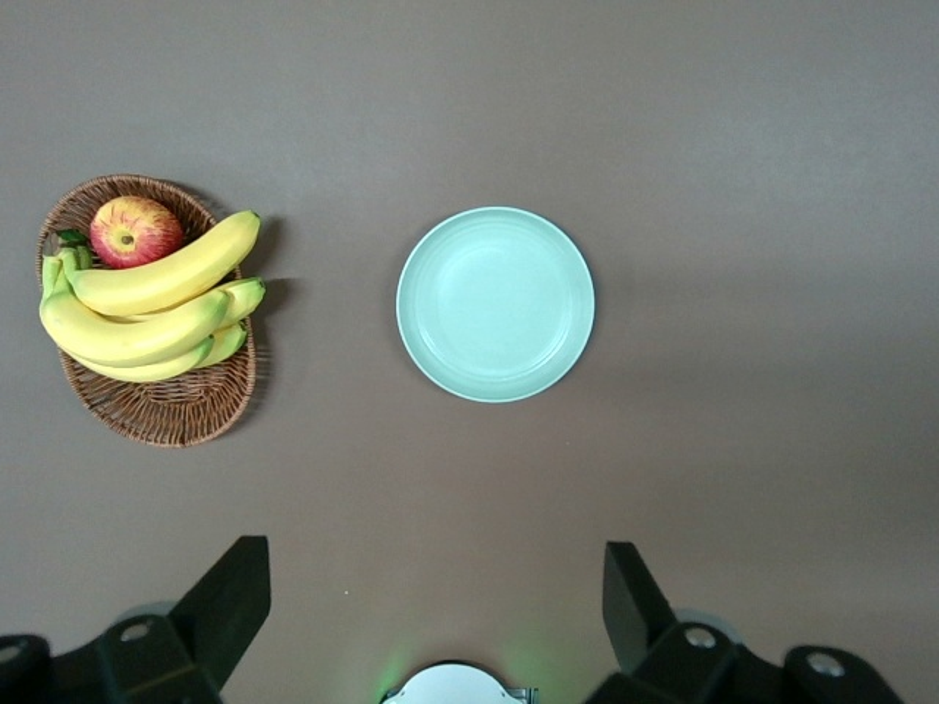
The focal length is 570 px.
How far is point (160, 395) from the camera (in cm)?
61.9
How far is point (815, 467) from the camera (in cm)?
63.6
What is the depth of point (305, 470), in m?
0.649
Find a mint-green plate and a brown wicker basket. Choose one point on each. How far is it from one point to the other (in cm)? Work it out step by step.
Mint-green plate: at (493, 286), depth ≈ 58.8 cm
Brown wicker basket: at (184, 411), depth ≈ 61.9 cm
Difference across the image ≈ 36.3 cm
Depth difference = 61.9 − 58.8 = 3.1 cm
Distance = √(difference across the image² + depth difference²) = √(36.3² + 3.1²) = 36.4 cm
